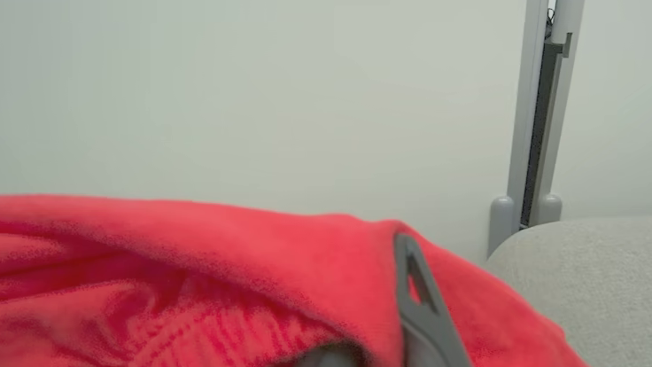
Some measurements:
**Is the point at <422, 191> nearer to the camera than the point at <525, 25>, or the other way round?**
The point at <525, 25> is closer to the camera.

**How far from the camera would you say the point at <640, 100> is? In cm, please.**
Around 60.2cm.

**I'd like the distance from the camera to the point at <320, 33>. In cm, please.**
Roughly 63.3cm.

**The point at <620, 284> — depth? In cm, please.**
About 32.2cm.

